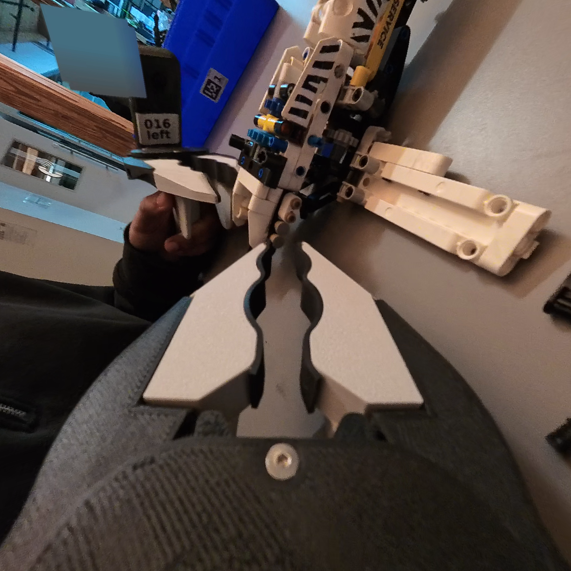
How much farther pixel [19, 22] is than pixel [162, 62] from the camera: 4.251 m.
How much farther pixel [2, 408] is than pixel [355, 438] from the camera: 0.145 m.
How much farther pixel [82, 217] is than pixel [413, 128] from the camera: 3.706 m.
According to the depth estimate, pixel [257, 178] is 0.145 m from the camera.
